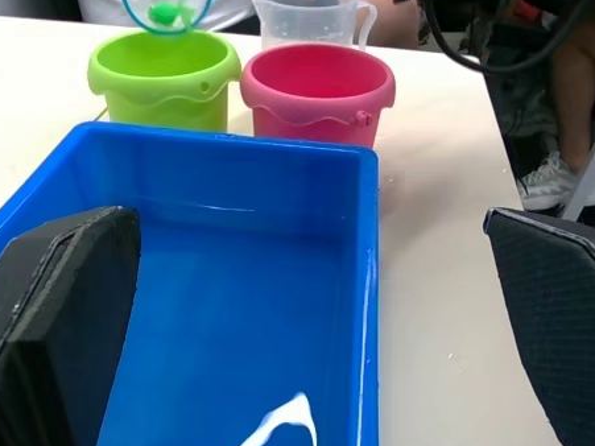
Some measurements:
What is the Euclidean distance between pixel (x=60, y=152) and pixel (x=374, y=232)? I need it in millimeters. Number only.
190

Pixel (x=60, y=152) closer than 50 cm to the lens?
yes

